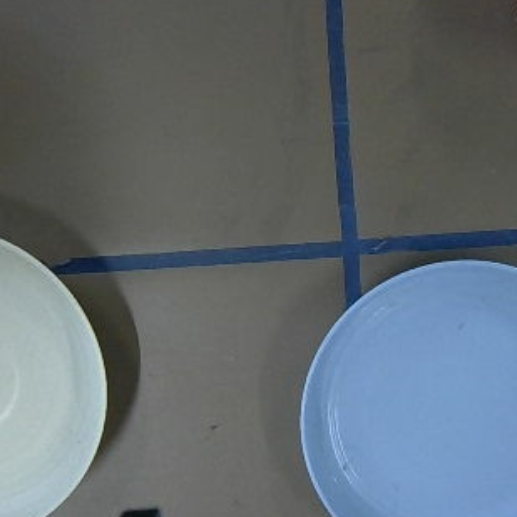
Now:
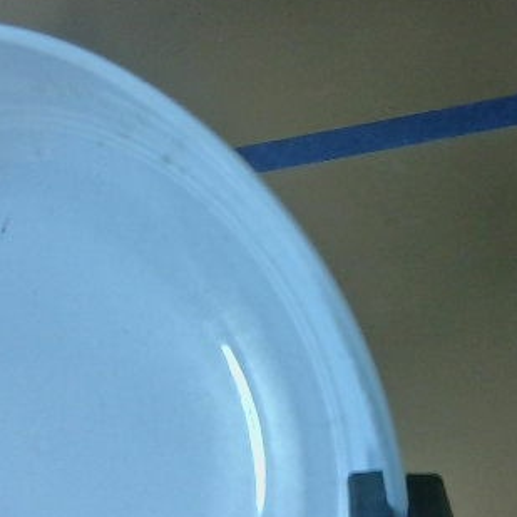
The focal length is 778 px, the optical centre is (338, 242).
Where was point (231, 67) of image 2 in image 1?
[498, 186]
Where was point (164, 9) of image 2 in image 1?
[467, 151]
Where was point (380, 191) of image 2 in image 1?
out of view
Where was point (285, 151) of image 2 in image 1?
out of view
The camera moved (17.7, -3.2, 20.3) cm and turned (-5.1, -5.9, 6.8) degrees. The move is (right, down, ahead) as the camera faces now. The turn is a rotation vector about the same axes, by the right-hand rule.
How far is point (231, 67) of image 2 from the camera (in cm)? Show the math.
Match in image 1: (498, 186)
Lens distortion: small
With the camera's turn undone = (498, 186) rotated by (5.1, 5.9, -6.8) degrees = (574, 89)
Shift in x = 574 - 231 = 343 px
Pixels from centre = 574 - 338 = 236 px
Depth = (focal length · move right - pixels from centre · move ahead) / shift = (778 · 17.7 - 236 · 20.3) / 343 = (13770.6 - 4790.8) / 343 = 8979.8 / 343 = 26.2 cm
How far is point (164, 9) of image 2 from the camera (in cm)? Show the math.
Match in image 1: (467, 151)
Lens distortion: small
With the camera's turn undone = (467, 151) rotated by (5.1, 5.9, -6.8) degrees = (537, 57)
Shift in x = 537 - 164 = 373 px
Pixels from centre = 537 - 338 = 199 px
Depth = (focal length · move right - pixels from centre · move ahead) / shift = (778 · 17.7 - 199 · 20.3) / 373 = (13770.6 - 4039.7) / 373 = 9730.9 / 373 = 26.1 cm
